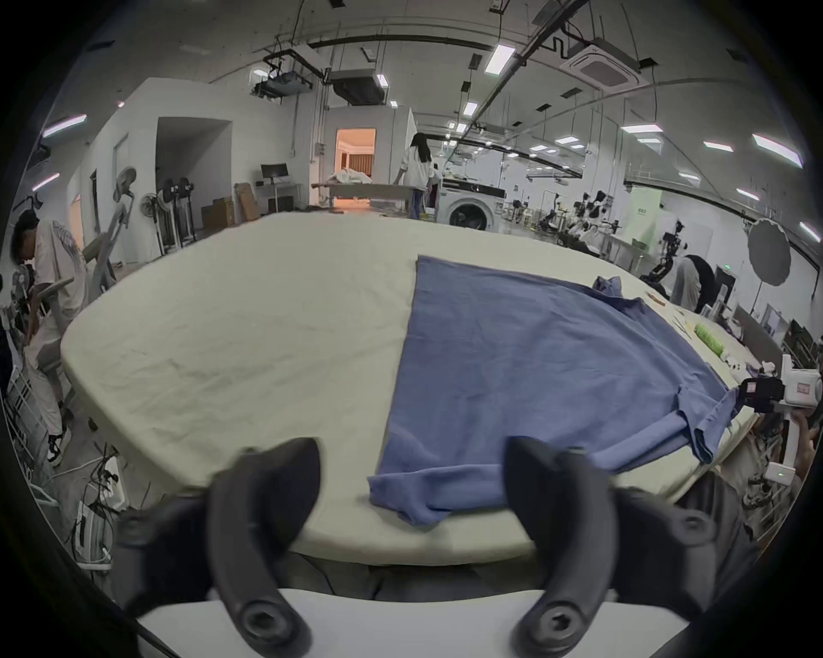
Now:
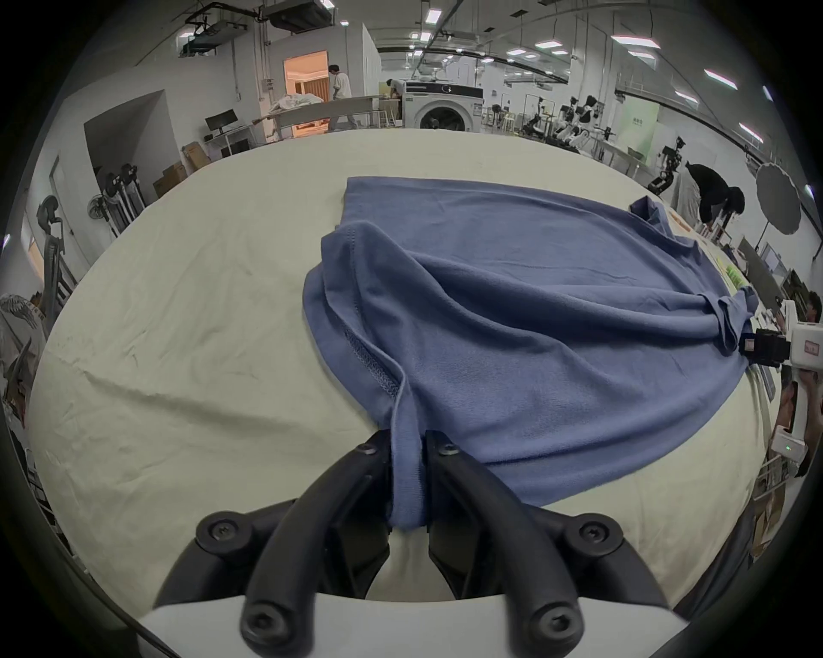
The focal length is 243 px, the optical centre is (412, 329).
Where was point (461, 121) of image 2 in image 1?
[484, 218]
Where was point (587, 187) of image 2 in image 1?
[573, 277]
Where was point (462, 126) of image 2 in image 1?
[484, 222]
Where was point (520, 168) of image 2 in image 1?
[525, 263]
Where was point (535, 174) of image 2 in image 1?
[534, 268]
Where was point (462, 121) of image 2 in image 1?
[485, 217]
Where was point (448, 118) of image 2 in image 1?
[473, 214]
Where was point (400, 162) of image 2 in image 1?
[446, 252]
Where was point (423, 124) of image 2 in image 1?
[452, 217]
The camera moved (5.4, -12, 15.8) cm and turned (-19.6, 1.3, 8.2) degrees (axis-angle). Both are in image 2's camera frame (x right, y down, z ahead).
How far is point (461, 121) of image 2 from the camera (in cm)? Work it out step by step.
Same point in image 1: (484, 218)
Lens distortion: too large to triangulate
Depth by eye ~ 140.1 cm
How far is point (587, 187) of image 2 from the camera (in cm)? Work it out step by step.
Same point in image 1: (573, 277)
Lens distortion: too large to triangulate
Depth by eye ~ 37.1 cm
